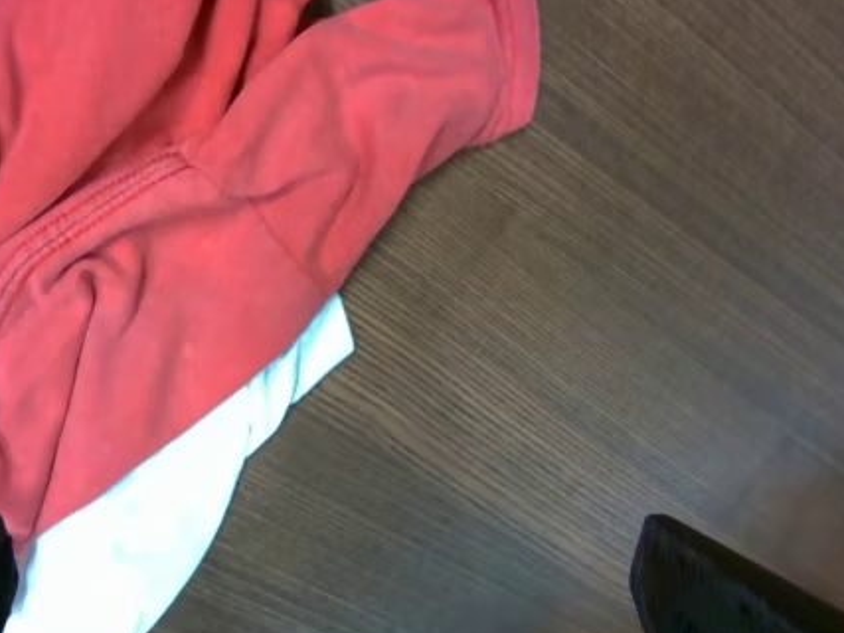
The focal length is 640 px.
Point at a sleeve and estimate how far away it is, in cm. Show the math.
Pixel: (400, 84)
Edges: (324, 23), (442, 159)
Span in pixels = √((442 − 324)² + (159 − 23)²) = 180 px
Real span ≈ 5.7 cm
Distance from the camera = focal length × real span ÷ span in pixels = 640 × 5.7 ÷ 180 = 20.3 cm
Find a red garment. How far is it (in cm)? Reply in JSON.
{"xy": [54, 182], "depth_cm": 17.8}
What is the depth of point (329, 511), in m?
0.23
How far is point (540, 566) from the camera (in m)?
0.25
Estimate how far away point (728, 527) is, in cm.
27.4
